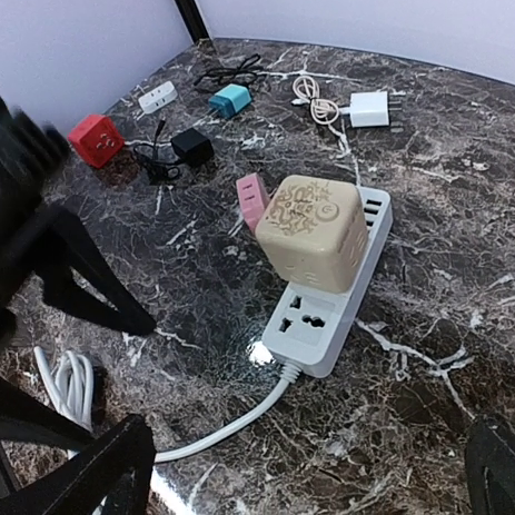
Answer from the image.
If pixel rows were numbered from the bottom of the photo upward, which of the white power strip at (306, 330) or the beige cube plug at (312, 230) would sit on a higher-numbered row? the beige cube plug
Reading the image from its top edge downward, does the white power strip at (306, 330) come before the beige cube plug at (312, 230)? no
